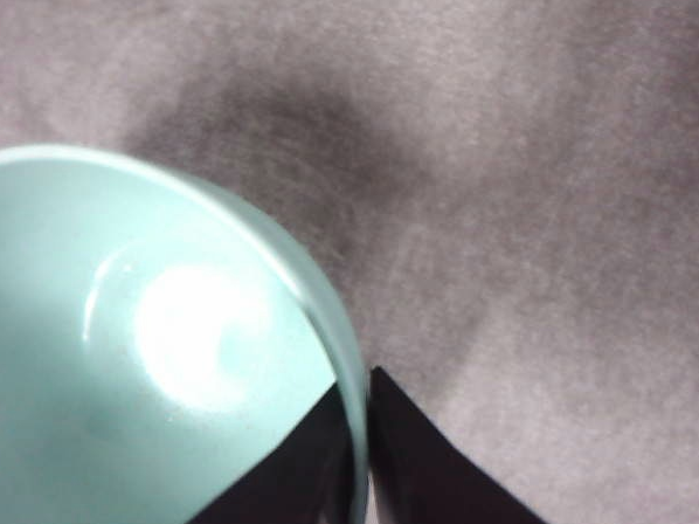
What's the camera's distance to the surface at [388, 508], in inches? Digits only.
3.8

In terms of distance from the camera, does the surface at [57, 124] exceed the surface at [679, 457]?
yes

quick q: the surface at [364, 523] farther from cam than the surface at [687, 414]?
no

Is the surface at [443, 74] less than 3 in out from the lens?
no

